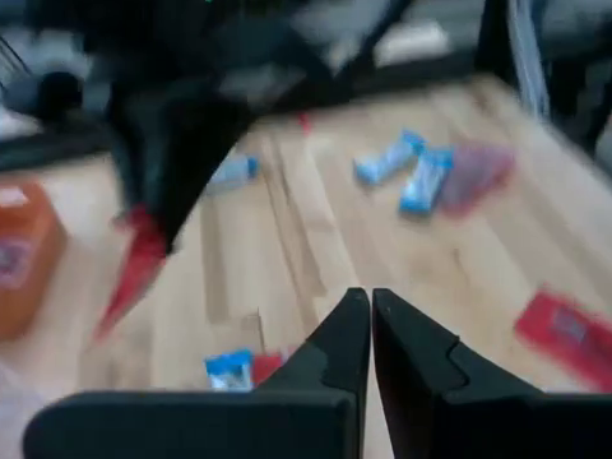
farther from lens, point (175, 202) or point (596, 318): Point (596, 318)
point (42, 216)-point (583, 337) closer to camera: Point (583, 337)
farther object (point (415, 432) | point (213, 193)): Point (213, 193)
